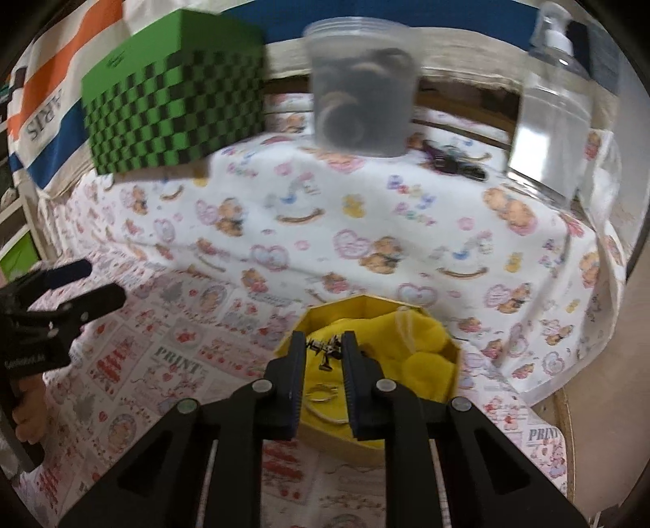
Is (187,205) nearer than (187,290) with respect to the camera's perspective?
Yes

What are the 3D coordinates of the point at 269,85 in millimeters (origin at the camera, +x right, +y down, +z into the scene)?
(-60, -211, 217)

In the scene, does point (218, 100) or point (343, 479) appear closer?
point (343, 479)

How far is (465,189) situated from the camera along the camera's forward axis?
137 millimetres

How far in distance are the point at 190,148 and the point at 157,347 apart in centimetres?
17.6

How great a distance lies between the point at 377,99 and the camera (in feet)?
0.446

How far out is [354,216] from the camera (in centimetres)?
17.3

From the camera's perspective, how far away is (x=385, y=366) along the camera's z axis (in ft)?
0.574

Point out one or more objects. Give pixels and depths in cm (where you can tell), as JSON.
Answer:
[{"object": "octagonal gold box", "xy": [374, 439]}, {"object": "dark pen", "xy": [455, 161], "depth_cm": 14.8}]

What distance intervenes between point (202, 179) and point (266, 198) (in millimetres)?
64

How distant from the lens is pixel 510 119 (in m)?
0.181

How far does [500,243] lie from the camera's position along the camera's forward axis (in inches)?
5.64

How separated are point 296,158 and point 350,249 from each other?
0.265 ft

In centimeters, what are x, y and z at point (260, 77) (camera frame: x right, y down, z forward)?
(-6.7, -21.1, 20.0)

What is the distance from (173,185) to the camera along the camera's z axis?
19.4cm

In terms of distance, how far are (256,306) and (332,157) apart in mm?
153

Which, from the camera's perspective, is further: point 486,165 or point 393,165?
point 486,165

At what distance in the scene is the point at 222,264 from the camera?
9.60 inches
